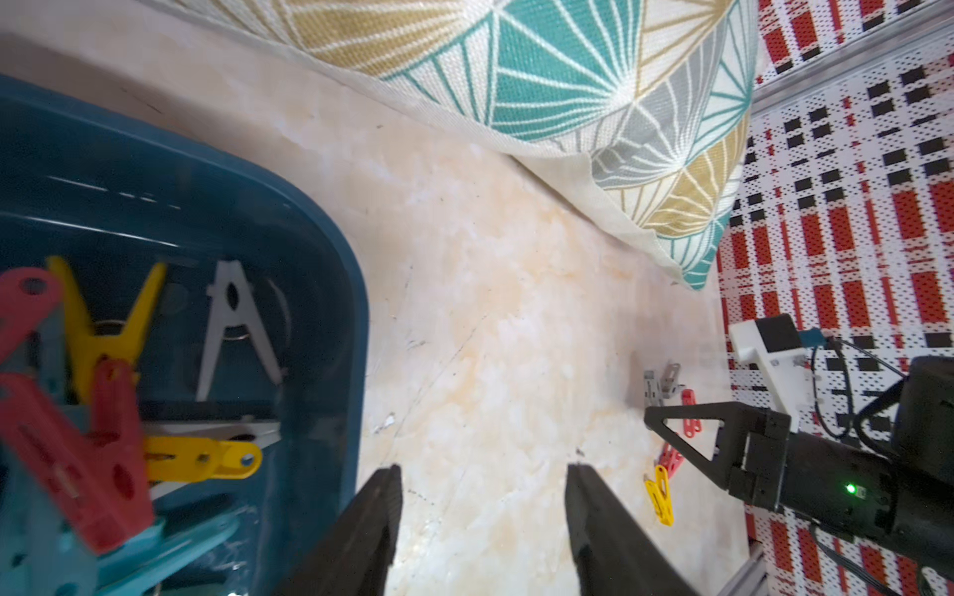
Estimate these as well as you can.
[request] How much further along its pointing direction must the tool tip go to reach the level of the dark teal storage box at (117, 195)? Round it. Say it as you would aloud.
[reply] Six centimetres.
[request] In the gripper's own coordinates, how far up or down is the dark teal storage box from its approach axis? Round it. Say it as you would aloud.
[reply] Up by six centimetres.
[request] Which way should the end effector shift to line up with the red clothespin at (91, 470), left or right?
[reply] Left.
